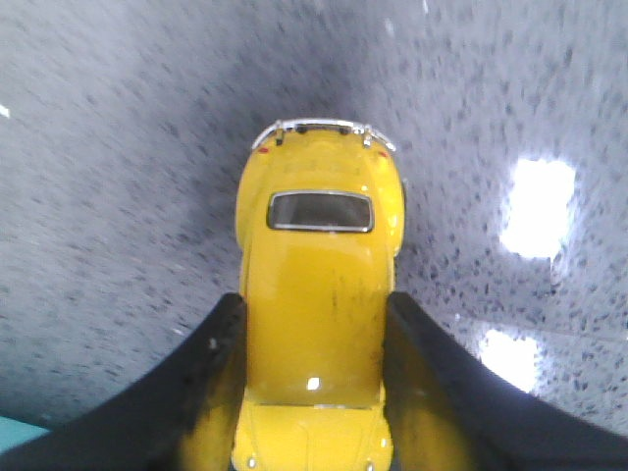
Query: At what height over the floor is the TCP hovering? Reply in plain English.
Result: The fingertips are 4.9 cm off the floor.
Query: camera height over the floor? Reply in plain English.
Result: The camera is 15.9 cm above the floor.
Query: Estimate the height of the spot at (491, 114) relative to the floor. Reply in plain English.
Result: Relative to the floor, the height of the spot at (491, 114) is 0.0 cm.
